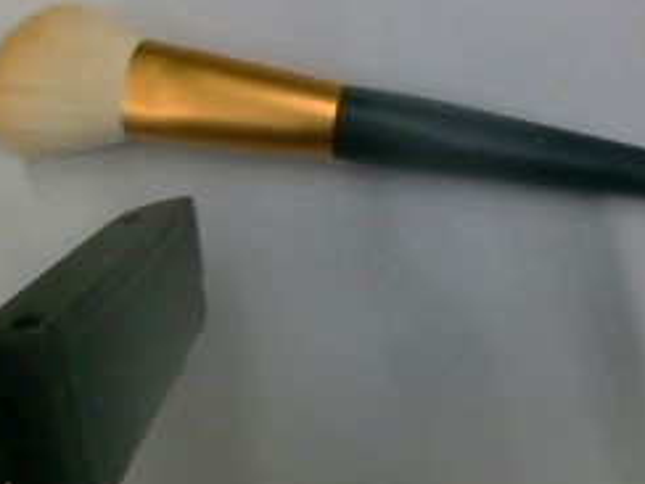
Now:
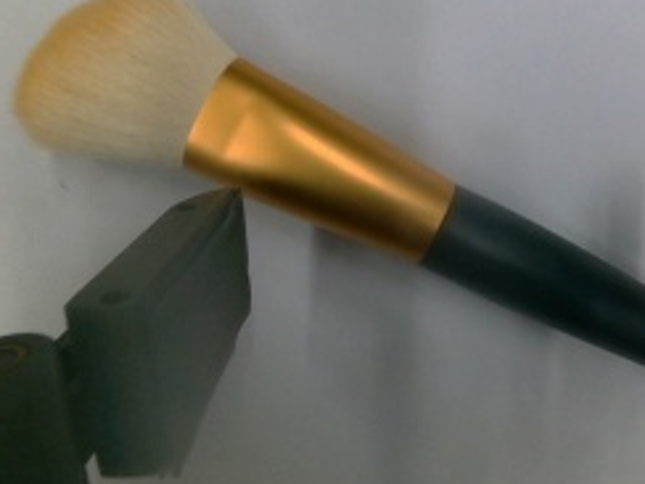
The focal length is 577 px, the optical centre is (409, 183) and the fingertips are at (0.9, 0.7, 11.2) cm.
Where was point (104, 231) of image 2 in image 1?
[77, 220]
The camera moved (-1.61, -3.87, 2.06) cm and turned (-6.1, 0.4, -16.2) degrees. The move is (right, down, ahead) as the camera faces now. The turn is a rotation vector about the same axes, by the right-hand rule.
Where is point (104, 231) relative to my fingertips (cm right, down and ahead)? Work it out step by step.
Match in image 1: (77, 220)
Lens distortion: small
Corrected for the turn = (77, 220) rotated by (6.1, -0.4, 16.2) degrees = (81, 64)
Parallax in y = 64 - 231 = -167 px
Pixels from centre = 64 - 183 = -119 px
Depth = (focal length * move down - pixels from centre * move ahead) / parallax = (577 * (-3.87) - (-119) * 2.06) / (-167) = (-2232.99 - (-245.14)) / (-167) = -1987.85 / (-167) = 11.9 cm
Right of the camera = (x - centre x) * depth / focal length = (104 - 409) * 11.9 / 577 = -6.3 cm
Down from the camera = (y - centre y) * depth / focal length = (231 - 183) * 11.9 / 577 = 1.0 cm
Offset = (right, down, depth) - fingertips = (-6.3, 1.0, 11.9) - (0.9, 0.7, 11.2) = (-7.2, 0.3, 0.7) cm
Is that point where the fingertips would close? no
